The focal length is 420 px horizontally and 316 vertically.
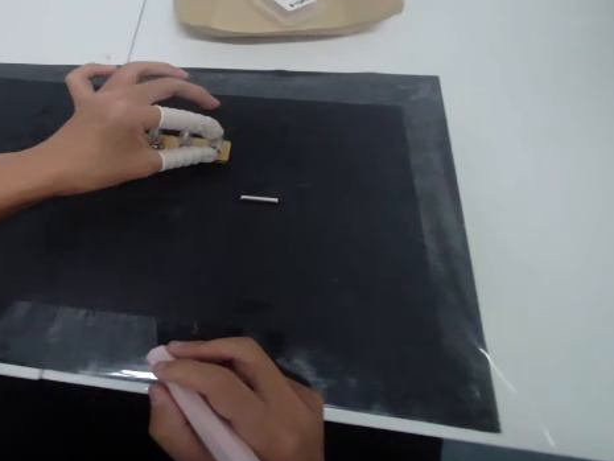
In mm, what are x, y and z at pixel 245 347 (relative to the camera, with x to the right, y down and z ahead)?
(-35, 84, 247)

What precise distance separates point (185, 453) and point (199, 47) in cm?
39.9

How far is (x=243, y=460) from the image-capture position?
207mm

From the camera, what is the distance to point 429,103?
370 millimetres

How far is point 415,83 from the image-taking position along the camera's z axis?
1.228 feet

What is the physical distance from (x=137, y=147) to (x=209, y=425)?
0.640ft

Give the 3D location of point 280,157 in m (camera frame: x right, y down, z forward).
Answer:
(-0.019, -0.074, 0.329)

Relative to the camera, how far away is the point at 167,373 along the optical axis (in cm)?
22.8

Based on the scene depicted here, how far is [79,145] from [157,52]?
7.97 inches

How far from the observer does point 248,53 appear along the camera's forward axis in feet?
1.20

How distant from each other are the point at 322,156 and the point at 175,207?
4.91 inches

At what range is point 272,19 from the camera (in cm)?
36.2

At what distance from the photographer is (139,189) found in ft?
0.96

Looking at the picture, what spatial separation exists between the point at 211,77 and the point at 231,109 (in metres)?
0.04

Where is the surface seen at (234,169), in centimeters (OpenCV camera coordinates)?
(-5.3, -6.1, 31.8)

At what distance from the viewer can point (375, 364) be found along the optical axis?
12.04 inches

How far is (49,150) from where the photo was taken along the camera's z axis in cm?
21.4
